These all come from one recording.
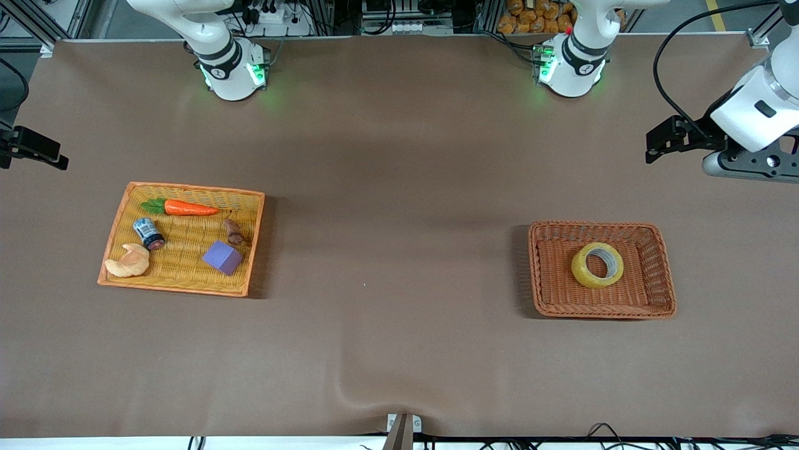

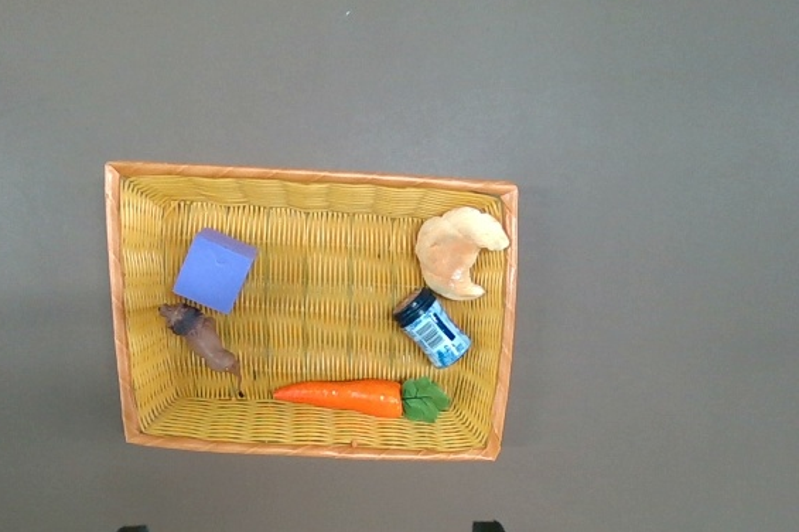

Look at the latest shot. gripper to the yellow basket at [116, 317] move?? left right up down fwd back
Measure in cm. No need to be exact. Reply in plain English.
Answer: 21 cm left, 3 cm up and 38 cm forward to reach the yellow basket at [116, 317].
